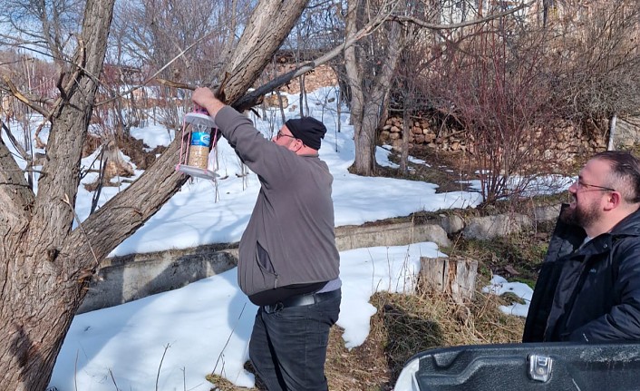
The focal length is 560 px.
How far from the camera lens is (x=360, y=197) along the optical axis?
31.6ft

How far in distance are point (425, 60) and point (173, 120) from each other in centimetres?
625

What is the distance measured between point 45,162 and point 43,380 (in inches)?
43.7

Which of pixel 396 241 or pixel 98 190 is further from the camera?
pixel 396 241

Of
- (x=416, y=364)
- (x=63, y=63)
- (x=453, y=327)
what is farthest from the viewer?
(x=453, y=327)

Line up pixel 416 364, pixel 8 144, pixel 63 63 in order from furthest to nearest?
pixel 8 144 → pixel 63 63 → pixel 416 364

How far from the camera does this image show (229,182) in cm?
1077

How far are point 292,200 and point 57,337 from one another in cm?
137

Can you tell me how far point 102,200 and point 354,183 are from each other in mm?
4600

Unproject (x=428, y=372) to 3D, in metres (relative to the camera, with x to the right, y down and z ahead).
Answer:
(0.30, 0.49, 1.55)

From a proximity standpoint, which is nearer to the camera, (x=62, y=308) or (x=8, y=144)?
(x=62, y=308)

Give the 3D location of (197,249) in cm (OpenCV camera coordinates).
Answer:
(-141, 63, 643)

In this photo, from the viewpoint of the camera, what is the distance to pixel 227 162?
1237cm

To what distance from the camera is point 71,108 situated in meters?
2.74

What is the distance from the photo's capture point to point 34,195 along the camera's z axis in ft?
9.44

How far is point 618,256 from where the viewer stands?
2133mm

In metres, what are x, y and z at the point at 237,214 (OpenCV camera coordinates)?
(-1.18, 0.27, 8.03)

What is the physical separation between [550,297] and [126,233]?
6.99 feet

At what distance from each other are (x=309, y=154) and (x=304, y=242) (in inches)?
18.6

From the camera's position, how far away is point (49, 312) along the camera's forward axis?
8.96 feet

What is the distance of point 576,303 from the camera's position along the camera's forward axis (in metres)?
2.26

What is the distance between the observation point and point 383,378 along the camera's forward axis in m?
4.43

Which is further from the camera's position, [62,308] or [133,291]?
[133,291]
